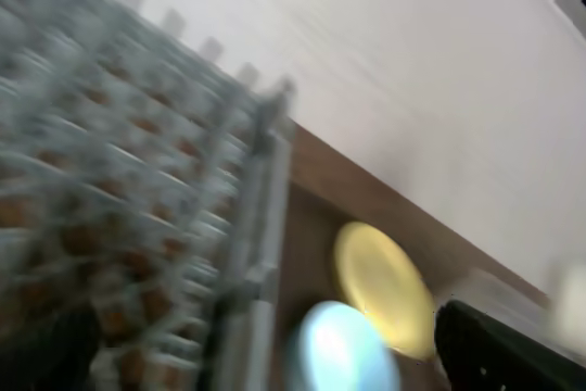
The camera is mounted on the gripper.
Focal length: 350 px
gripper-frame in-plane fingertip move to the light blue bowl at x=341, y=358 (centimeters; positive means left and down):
[-8.8, 26.6]
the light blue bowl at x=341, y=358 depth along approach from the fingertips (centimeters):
20.4
